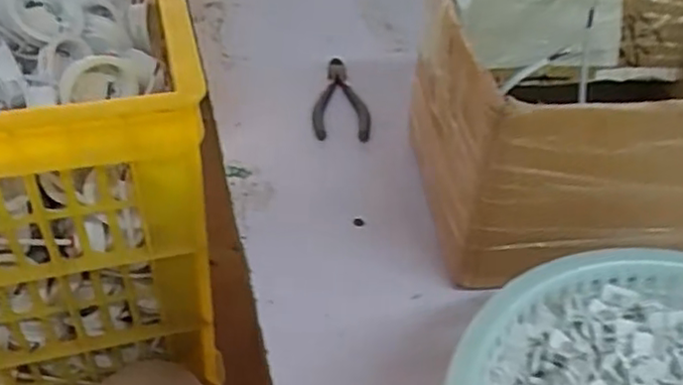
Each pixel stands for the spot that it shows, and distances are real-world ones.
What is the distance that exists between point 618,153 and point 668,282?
0.253 ft

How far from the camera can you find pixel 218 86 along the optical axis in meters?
0.667

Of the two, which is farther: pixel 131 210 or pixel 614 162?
pixel 131 210

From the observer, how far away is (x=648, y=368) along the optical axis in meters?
0.337

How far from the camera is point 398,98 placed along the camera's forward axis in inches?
25.09

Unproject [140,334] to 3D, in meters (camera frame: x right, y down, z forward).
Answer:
(-0.215, 0.152, 0.711)

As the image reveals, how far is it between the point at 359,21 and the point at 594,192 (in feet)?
1.366

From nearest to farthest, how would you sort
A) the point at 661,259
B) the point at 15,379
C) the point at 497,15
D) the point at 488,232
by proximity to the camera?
the point at 661,259
the point at 488,232
the point at 497,15
the point at 15,379

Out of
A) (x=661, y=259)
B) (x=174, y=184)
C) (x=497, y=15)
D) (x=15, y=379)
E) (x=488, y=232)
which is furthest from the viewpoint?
(x=15, y=379)

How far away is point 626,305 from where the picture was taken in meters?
0.371

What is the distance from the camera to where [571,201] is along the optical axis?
413 mm

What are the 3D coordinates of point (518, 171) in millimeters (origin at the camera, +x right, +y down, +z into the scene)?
(103, -12, 392)

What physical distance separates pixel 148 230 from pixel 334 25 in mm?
320

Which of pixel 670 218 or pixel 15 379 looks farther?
pixel 15 379

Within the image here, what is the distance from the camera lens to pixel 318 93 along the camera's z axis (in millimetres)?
647

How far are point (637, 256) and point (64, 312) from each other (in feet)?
1.820

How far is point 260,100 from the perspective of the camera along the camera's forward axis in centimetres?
66.7

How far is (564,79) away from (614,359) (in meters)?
0.264

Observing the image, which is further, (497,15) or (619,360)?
(497,15)

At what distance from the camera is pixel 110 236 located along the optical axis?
2.033 feet

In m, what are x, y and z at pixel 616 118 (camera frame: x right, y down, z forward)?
(0.151, -0.041, 0.371)

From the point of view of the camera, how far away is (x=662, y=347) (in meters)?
0.347

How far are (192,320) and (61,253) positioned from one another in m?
0.159
